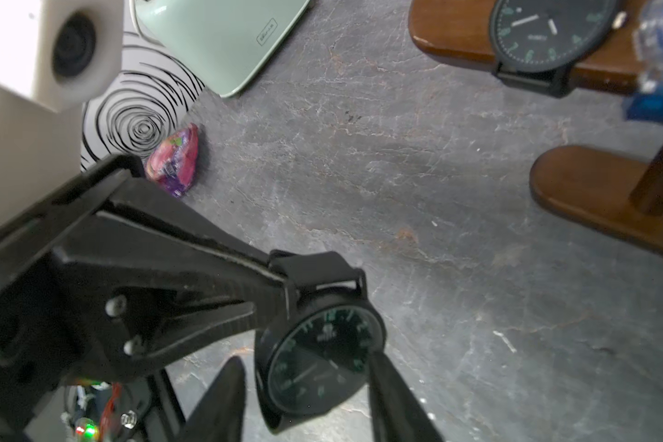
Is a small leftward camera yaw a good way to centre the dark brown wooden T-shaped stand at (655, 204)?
No
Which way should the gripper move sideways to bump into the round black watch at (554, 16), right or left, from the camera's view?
Right
